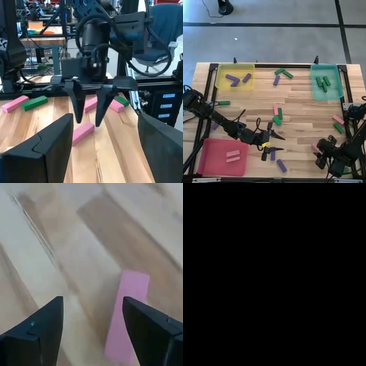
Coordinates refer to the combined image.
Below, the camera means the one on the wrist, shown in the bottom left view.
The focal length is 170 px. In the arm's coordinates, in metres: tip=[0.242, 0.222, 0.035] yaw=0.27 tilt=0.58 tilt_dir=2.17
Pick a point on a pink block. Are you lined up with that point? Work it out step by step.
Pink block: pixel (119, 327)
Going straight down, the gripper lands at: (103, 303)
Gap right in the picture: about 0.014 m
Gap up in the picture: about -0.020 m
Picture right, in the arm's axes = (cos(yaw), sin(yaw)) = (cos(0.27), sin(0.27)) = (0.964, 0.267)
Picture up, in the arm's axes = (-sin(yaw), cos(yaw)) = (-0.267, 0.964)
Move = gap right * picture right + gap up * picture up = 0.014 * (0.964, 0.267) + (-0.020) * (-0.267, 0.964) = (0.019, -0.016) m
New position = tip + move = (0.242, 0.222) + (0.019, -0.016) = (0.261, 0.206) m
Distance to move = sqrt(0.019^2 + (-0.016)^2) = 0.025 m
Lined up (within 0.02 m)? 0.025 >= 0.02, so no
